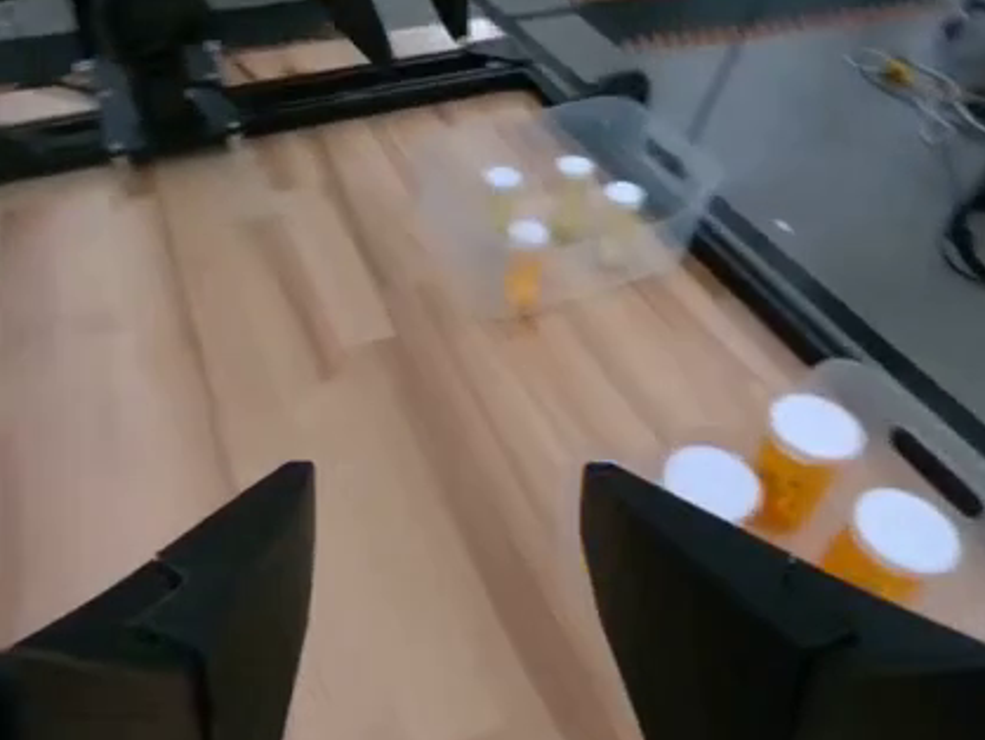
Which way should the camera pan to push the white cap near (906, 533) further from the centre of the view, right or left?
(1) left (2) right

1

In a mirrored copy of the camera image, which side of the white cap near (906, 533) would the bottle near (529, 239) appear on: left or right?
(1) right (2) left

1

If the bottle near (529, 239) and the white cap near (906, 533) swapped places, would the bottle near (529, 239) look smaller to the camera afterward?
(1) no (2) yes

1

Which direction should the white cap near (906, 533) be pushed, toward the camera or away from the camera, so it ends up the same distance from the lens as the bottle near (529, 239)?
(1) away from the camera (2) toward the camera

1

